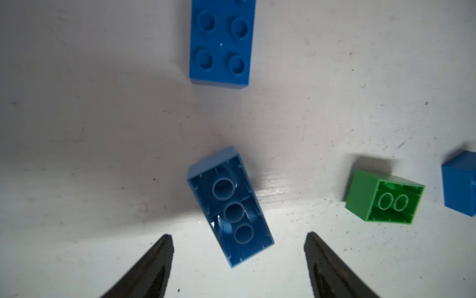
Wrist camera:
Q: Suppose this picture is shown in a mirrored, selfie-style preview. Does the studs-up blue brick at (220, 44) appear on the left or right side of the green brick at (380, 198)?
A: Right
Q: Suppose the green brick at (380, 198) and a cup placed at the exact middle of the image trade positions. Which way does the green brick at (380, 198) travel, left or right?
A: Left
